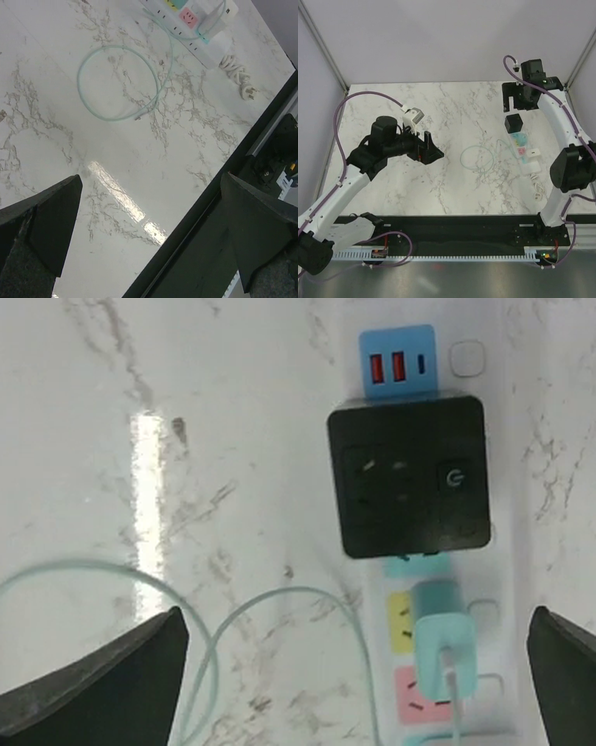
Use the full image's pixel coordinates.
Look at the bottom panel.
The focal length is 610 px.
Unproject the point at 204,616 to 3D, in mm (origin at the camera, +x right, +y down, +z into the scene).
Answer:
(-52, 53, 350)

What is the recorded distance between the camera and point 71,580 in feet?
1.16

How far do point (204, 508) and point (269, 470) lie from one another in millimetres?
42

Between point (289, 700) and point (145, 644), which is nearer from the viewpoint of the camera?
point (145, 644)

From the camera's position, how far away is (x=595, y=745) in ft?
0.33

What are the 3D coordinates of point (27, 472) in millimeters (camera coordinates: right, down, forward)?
(-144, -26, 341)

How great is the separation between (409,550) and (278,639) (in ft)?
0.45

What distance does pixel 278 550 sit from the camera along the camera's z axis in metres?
0.34

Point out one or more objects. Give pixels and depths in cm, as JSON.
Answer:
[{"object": "teal adapter", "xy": [439, 634], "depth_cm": 26.3}, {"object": "long white power strip", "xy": [479, 323], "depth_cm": 29.2}, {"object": "matte black cube plug", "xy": [412, 474], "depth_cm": 22.8}]

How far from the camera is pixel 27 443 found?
13.27 inches

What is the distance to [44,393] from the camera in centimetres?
33.0

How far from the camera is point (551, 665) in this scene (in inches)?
4.97

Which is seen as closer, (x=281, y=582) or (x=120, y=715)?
(x=120, y=715)

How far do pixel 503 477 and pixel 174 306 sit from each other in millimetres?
188

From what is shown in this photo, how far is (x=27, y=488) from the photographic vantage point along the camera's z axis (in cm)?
34.4

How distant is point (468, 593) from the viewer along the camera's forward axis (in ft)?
1.08

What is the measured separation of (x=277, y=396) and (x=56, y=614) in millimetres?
178

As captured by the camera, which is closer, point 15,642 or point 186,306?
point 186,306
